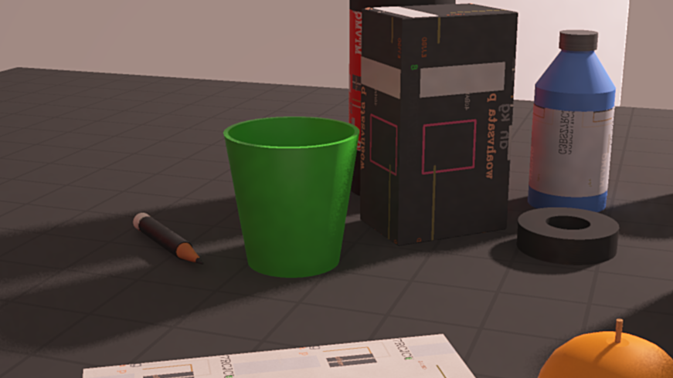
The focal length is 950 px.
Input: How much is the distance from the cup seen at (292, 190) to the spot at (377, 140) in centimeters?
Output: Approx. 11.7 cm.
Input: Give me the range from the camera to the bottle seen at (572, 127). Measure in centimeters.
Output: Approx. 74.4 cm.
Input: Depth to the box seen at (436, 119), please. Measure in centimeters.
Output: Approx. 67.8 cm.
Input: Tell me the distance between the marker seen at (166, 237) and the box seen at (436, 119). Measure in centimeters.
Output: Approx. 21.0 cm.
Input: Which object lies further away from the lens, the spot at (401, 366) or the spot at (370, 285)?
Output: The spot at (370, 285).
